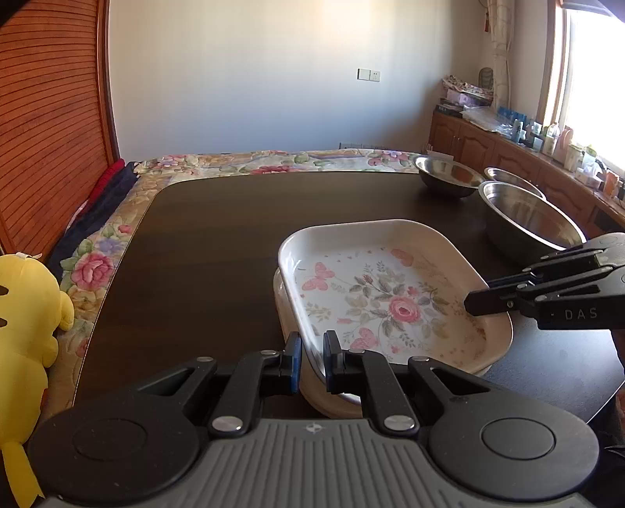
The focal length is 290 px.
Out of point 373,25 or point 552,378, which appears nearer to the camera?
point 552,378

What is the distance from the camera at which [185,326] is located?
0.685 ft

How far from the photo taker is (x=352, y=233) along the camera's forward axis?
0.756 ft

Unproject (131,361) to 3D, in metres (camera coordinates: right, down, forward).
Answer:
(-0.136, 0.066, 0.178)

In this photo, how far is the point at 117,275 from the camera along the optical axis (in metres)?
0.246

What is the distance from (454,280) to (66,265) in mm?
760

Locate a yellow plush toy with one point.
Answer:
(24, 313)

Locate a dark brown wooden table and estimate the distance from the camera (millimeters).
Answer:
[219,250], 284 millimeters

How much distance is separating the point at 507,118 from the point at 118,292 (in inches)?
85.34

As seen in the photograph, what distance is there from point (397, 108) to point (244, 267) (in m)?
2.138

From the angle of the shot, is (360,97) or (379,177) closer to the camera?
(379,177)

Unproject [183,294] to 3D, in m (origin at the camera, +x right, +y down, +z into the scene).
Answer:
(-0.114, 0.019, 0.234)

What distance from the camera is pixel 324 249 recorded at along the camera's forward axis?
0.227 metres

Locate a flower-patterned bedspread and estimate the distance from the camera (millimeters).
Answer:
(274, 162), 1203 millimeters

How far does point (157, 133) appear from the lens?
1.680m

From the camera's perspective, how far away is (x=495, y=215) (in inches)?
11.29

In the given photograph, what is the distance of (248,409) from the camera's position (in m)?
0.064

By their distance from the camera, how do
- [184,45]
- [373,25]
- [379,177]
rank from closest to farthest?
[379,177] → [184,45] → [373,25]

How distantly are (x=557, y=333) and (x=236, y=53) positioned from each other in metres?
2.088

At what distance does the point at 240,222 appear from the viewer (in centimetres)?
32.5
